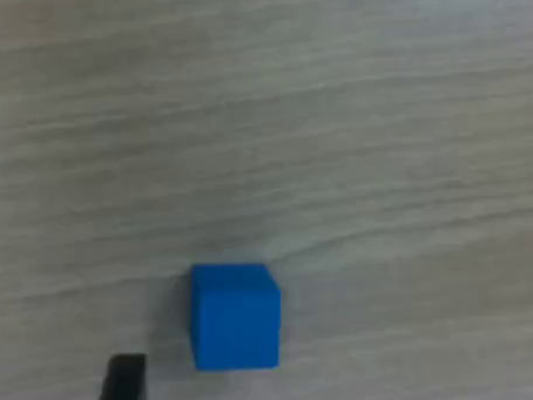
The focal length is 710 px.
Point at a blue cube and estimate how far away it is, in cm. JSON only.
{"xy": [235, 325], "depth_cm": 22.1}
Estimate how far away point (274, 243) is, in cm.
24.6
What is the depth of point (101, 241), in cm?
23.9
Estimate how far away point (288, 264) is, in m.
0.248
